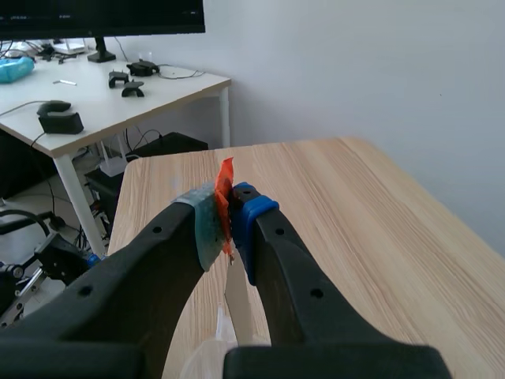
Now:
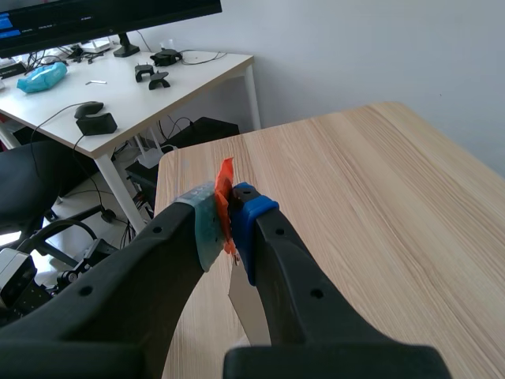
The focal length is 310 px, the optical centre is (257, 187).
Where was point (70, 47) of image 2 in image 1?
[41, 45]
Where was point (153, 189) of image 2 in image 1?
[113, 197]
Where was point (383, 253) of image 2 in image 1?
[343, 273]
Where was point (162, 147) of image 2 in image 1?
[127, 156]
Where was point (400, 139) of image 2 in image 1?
[364, 169]
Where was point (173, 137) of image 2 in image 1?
[140, 148]
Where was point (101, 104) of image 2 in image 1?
[68, 104]
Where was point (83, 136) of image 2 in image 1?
[44, 133]
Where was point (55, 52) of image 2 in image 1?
[23, 47]
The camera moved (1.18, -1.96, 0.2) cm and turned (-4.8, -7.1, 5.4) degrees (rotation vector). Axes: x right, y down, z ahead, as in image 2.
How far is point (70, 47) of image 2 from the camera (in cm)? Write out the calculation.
In image 1: (41, 45)
Lens distortion: small
With the camera's turn undone = (41, 45) rotated by (4.8, 7.1, -5.4) degrees = (74, 44)
Shift in x = 74 - 70 = 4 px, too small to triangulate
Depth ≈ 160.8 cm
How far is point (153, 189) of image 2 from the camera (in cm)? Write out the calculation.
In image 1: (113, 197)
Lens distortion: small
With the camera's turn undone = (113, 197) rotated by (4.8, 7.1, -5.4) degrees = (158, 182)
Shift in y = 182 - 189 = -7 px, too small to triangulate
Depth ≈ 110.2 cm
